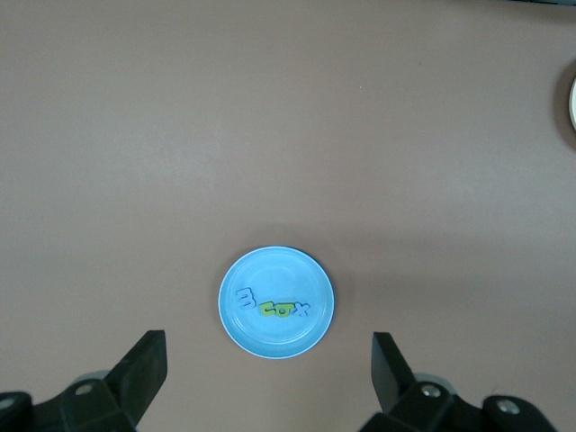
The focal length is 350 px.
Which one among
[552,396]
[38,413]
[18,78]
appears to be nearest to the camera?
[38,413]

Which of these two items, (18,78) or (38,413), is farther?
(18,78)

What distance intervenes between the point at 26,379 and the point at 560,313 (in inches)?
38.56

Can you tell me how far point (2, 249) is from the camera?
616mm

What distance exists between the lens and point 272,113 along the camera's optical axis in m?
0.60

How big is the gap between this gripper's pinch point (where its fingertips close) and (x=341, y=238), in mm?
464

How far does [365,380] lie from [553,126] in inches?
22.02

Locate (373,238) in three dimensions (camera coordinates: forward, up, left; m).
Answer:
(0.617, -0.034, -0.145)

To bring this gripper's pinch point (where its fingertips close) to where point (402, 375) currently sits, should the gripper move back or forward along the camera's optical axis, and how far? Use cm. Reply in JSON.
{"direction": "back", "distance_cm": 4.9}

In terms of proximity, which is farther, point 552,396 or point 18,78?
point 552,396

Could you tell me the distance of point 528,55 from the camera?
59.3 cm

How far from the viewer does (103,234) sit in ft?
2.02

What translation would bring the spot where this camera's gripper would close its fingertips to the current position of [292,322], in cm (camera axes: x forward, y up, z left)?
(45.7, -12.1, -1.4)

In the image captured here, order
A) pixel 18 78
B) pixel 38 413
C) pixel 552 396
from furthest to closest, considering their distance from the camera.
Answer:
pixel 552 396
pixel 18 78
pixel 38 413

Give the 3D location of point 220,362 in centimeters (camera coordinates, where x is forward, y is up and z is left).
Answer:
(63.3, -26.0, 12.9)

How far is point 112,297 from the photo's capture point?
0.62 m

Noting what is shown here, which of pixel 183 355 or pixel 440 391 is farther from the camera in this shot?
pixel 183 355

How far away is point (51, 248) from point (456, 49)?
79.0cm

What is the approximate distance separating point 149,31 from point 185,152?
21.3cm

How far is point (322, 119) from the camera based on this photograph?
1.973ft

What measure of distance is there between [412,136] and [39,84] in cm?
65.1

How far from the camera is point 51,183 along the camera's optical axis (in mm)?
608

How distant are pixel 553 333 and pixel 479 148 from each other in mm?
362

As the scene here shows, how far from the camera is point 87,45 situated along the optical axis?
59.1 cm

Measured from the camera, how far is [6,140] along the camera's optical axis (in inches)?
23.71

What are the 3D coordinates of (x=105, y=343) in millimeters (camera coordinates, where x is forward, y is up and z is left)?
(631, -225, 337)

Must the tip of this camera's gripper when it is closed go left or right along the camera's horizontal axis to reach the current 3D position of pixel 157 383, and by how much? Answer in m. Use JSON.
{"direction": "left", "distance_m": 0.045}
